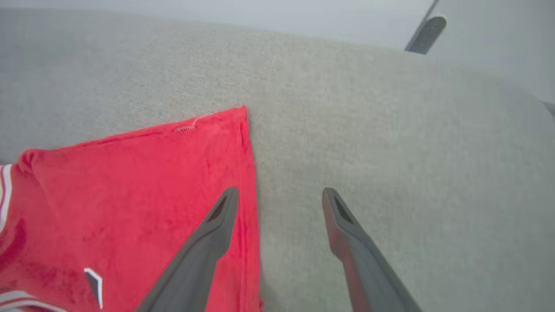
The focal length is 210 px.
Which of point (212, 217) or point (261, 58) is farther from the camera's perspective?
point (261, 58)

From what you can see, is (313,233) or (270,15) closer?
(313,233)

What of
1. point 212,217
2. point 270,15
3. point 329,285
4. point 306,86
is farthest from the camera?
point 270,15

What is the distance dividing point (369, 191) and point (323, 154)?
2.27 inches

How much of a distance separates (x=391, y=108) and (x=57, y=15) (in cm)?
54.5

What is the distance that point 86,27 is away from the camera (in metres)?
0.318

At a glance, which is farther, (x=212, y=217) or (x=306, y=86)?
(x=306, y=86)

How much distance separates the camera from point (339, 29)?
440 mm

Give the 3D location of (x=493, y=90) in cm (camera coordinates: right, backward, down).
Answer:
(27.8, -26.2, -8.4)

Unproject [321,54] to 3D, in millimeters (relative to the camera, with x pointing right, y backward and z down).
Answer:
(60, -280, -133)

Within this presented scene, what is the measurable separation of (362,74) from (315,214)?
0.183 m

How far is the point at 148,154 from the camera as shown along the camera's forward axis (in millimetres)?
215

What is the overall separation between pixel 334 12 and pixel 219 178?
39.7 cm

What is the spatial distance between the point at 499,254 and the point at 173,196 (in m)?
0.313

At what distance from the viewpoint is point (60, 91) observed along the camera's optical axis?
0.268 m

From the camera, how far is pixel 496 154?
0.749 ft

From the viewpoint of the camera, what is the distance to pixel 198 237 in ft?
0.243

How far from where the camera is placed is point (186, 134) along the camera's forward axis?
0.231m

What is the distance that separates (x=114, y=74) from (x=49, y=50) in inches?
5.61

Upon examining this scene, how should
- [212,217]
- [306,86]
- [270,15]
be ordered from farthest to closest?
[270,15]
[306,86]
[212,217]

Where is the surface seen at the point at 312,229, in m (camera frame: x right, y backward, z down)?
(0.034, -0.201, 0.068)

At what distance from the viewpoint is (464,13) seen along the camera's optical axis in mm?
386

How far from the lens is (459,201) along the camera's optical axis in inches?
8.23
